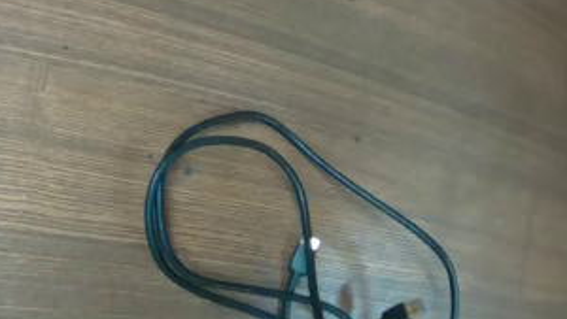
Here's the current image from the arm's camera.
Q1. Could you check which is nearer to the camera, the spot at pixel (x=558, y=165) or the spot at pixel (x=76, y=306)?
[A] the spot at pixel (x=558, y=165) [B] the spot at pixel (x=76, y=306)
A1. B

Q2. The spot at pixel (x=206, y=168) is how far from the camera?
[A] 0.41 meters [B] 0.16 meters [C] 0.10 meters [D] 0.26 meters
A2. A

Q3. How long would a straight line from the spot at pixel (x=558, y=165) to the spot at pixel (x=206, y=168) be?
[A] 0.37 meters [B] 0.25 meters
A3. A

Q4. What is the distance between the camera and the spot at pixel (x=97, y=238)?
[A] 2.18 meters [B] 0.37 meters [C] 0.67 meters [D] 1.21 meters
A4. B

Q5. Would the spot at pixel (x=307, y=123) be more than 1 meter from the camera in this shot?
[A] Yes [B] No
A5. B

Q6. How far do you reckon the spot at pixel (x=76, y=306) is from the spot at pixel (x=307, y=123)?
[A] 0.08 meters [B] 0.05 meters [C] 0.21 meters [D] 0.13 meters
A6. C

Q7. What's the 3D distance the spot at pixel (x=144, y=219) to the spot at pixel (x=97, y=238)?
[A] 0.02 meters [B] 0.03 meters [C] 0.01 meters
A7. B

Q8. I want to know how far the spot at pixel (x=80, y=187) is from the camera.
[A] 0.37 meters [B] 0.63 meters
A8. A

